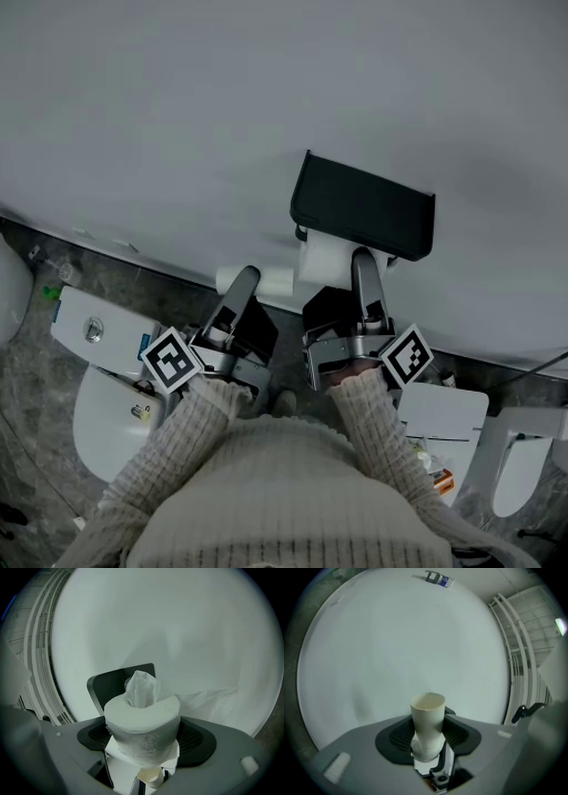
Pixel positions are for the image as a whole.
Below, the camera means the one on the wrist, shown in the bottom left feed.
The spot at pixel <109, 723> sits six centimetres from the camera.
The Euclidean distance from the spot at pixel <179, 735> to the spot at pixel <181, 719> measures two centimetres.
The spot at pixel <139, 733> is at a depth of five centimetres.
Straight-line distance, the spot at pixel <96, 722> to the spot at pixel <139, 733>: four centimetres.
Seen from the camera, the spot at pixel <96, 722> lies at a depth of five centimetres.
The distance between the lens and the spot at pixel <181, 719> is six centimetres.
